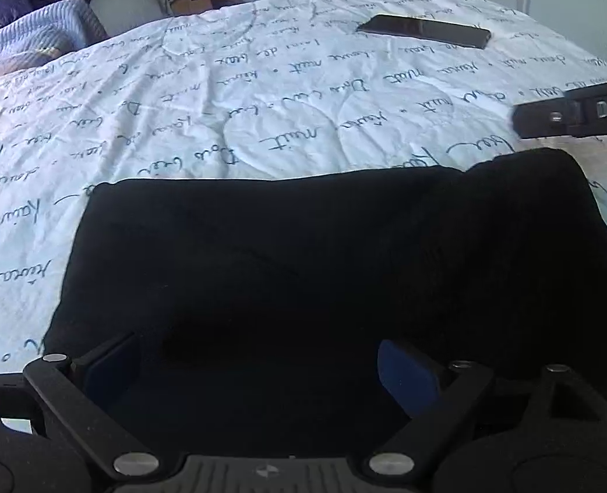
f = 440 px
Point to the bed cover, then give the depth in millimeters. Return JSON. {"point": [155, 120], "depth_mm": 365}
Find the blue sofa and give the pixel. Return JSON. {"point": null}
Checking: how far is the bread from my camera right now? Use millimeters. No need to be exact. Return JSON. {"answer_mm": null}
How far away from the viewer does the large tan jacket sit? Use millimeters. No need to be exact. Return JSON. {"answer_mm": null}
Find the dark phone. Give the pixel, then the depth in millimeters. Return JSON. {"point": [426, 31], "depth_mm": 472}
